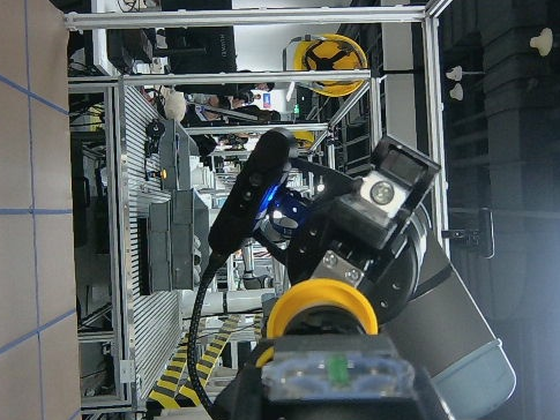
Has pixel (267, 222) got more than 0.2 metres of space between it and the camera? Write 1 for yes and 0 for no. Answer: 1
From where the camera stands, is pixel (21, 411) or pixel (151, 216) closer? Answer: pixel (21, 411)
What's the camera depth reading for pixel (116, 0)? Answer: 1.958 metres
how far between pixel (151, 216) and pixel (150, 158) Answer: 0.263 metres
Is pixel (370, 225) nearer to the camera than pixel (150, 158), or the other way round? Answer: pixel (370, 225)
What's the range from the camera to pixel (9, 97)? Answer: 1.003 metres
